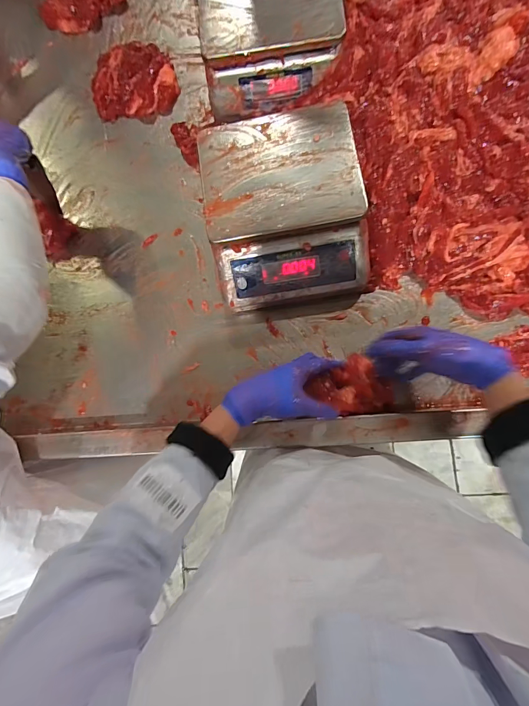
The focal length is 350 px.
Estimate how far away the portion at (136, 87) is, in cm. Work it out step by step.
Opposite edges: (91, 86), (180, 87)
Actual size ≈ 17.0 cm
Size in pixels = sqrt((180 - 91)^2 + (87 - 86)^2) = 89 px
Distance from the camera = focal length * actual size / size in pixels = 350 * 17.0 / 89 = 66.9 cm
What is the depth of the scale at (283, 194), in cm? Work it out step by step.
Opposite edges: (266, 116), (304, 301)
Actual size ≈ 28.2 cm
Size in pixels = sqrt((304 - 266)^2 + (301 - 116)^2) = 189 px
Distance from the camera = focal length * actual size / size in pixels = 350 * 28.2 / 189 = 52.2 cm
